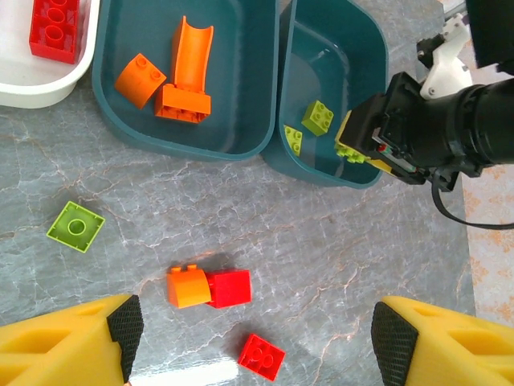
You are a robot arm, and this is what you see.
**Does a band rising from the image's bottom edge touch the orange lego seen at column 138, row 82 before it touches the lime square brick seen at column 75, row 228?**
No

**Were the orange lego seen at column 138, row 82 dragged directly toward the gripper, would it drift left or right in this view?**
Right

**Suppose a haze effect is added that grows stronger toward the bottom of the picture; which of the lime square brick seen at column 75, row 228 or the orange lego seen at column 138, row 82 looks hazier?**
The lime square brick

